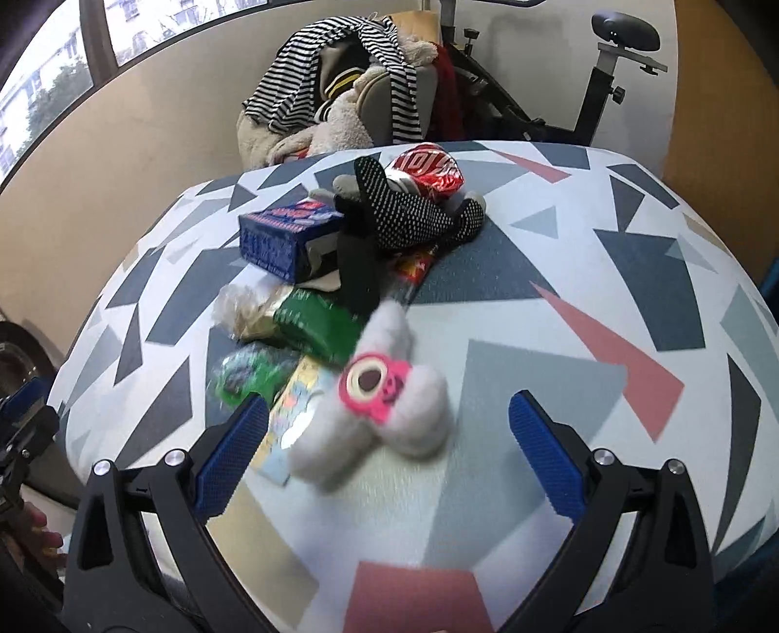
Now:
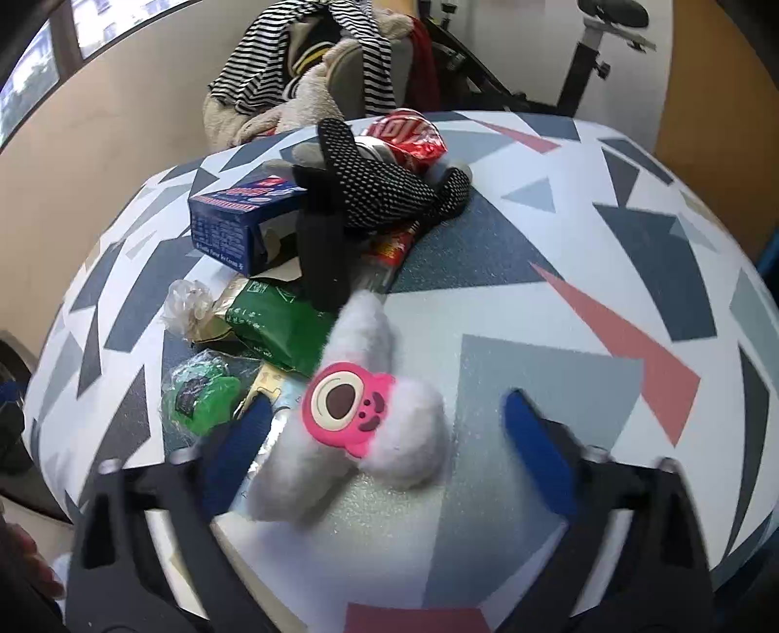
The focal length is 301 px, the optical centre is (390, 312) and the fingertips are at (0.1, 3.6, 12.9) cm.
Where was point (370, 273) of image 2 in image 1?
[396, 287]
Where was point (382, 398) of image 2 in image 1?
[401, 379]
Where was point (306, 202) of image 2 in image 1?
[344, 226]
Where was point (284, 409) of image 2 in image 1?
[318, 393]
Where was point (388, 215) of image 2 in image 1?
[412, 240]
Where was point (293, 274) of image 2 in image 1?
[333, 285]
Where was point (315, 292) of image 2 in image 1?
[350, 300]
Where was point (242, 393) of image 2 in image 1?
[284, 380]
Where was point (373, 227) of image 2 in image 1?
[399, 249]
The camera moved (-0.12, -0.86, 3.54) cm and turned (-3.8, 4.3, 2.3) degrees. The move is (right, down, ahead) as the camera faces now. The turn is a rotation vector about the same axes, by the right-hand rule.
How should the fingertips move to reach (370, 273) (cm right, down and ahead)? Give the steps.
Match in image 1: (396, 287)
Lens distortion: small
With the camera's turn undone = (396, 287) rotated by (3.8, -4.3, -2.3) degrees = (372, 267)
Shift in y = 267 - 273 = -6 px, too small to triangulate
Depth: about 17.1 cm
Right of the camera = (x - centre x) * depth / focal length = (370 - 390) * 17.1 / 301 = -1.1 cm
Down from the camera = (y - centre y) * depth / focal length = (273 - 312) * 17.1 / 301 = -2.2 cm
Offset = (right, down, depth) - fingertips = (-1.1, -2.2, 17.1) - (0.1, 3.6, 12.9) = (-1.2, -5.8, 4.2) cm
Would the fingertips close on that exact spot? no
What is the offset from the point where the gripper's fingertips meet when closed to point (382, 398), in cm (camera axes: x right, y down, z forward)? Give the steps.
Match in image 1: (401, 379)
Lens distortion: small
With the camera's turn undone = (401, 379) rotated by (3.8, -4.3, -2.3) degrees = (381, 358)
Shift in y = 358 - 398 = -40 px
Pixels from centre = 358 - 312 = 46 px
Depth = (focal length * move down - pixels from centre * move ahead) / shift = (301 * (-0.86) - 46 * 3.54) / (-40) = (-258.86 - 162.84) / (-40) = -421.7 / (-40) = 10.5 cm
Right of the camera = (x - centre x) * depth / focal length = (382 - 390) * 10.5 / 301 = -0.3 cm
Down from the camera = (y - centre y) * depth / focal length = (398 - 312) * 10.5 / 301 = 3.0 cm
Offset = (right, down, depth) - fingertips = (-0.3, 3.0, 10.5) - (0.1, 3.6, 12.9) = (-0.4, -0.6, -2.4) cm
Would the fingertips close on that exact spot? maybe
